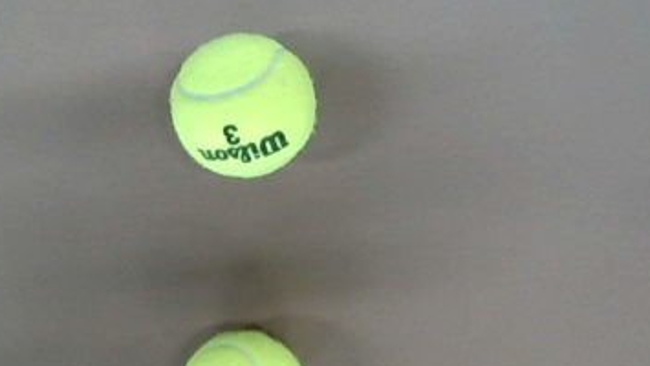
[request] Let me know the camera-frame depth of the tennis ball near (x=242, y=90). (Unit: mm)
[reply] roughly 305 mm
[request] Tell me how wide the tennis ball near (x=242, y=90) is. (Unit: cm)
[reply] roughly 6.5 cm
